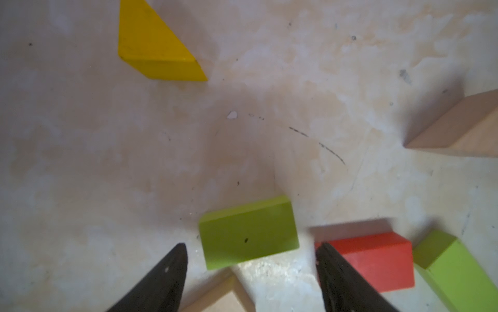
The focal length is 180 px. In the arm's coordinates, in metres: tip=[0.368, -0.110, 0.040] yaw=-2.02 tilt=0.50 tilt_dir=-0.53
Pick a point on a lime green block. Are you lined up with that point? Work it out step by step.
Lime green block: pixel (249, 233)
Where the gripper would land: (250, 243)
Offset right in the picture ≈ -0.001 m
Offset up in the picture ≈ 0.006 m
Picture right, in the arm's axes = (cos(yaw), sin(yaw)) = (cos(-2.02), sin(-2.02)) = (-0.434, -0.901)
Picture up, in the arm's axes = (-sin(yaw), cos(yaw)) = (0.901, -0.434)
Move = offset right * picture right + offset up * picture up = -0.001 * (-0.434, -0.901) + 0.006 * (0.901, -0.434) = (0.006, -0.002) m
Goal = tip + move = (0.368, -0.110) + (0.006, -0.002) = (0.374, -0.112) m
Distance to move = sqrt(0.006^2 + (-0.002)^2) = 0.006 m
Lined up (within 0.02 m)? 0.006 < 0.02, so yes
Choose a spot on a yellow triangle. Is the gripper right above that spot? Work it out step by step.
Yellow triangle: pixel (153, 45)
Where the gripper would land: (250, 243)
Offset right in the picture ≈ -0.052 m
Offset up in the picture ≈ 0.105 m
Picture right, in the arm's axes = (cos(yaw), sin(yaw)) = (cos(-2.02), sin(-2.02)) = (-0.434, -0.901)
Picture up, in the arm's axes = (-sin(yaw), cos(yaw)) = (0.901, -0.434)
Move = offset right * picture right + offset up * picture up = -0.052 * (-0.434, -0.901) + 0.105 * (0.901, -0.434) = (0.117, 0.001) m
Goal = tip + move = (0.368, -0.110) + (0.117, 0.001) = (0.485, -0.109) m
Distance to move = sqrt(0.117^2 + 0.001^2) = 0.117 m
Lined up (within 0.02 m)? 0.117 >= 0.02, so no
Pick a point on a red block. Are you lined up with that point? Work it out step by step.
Red block: pixel (377, 259)
Where the gripper would land: (250, 243)
Offset right in the picture ≈ 0.083 m
Offset up in the picture ≈ -0.014 m
Picture right, in the arm's axes = (cos(yaw), sin(yaw)) = (cos(-2.02), sin(-2.02)) = (-0.434, -0.901)
Picture up, in the arm's axes = (-sin(yaw), cos(yaw)) = (0.901, -0.434)
Move = offset right * picture right + offset up * picture up = 0.083 * (-0.434, -0.901) + (-0.014) * (0.901, -0.434) = (-0.049, -0.069) m
Goal = tip + move = (0.368, -0.110) + (-0.049, -0.069) = (0.319, -0.179) m
Distance to move = sqrt((-0.049)^2 + (-0.069)^2) = 0.085 m
Lined up (within 0.02 m)? 0.085 >= 0.02, so no
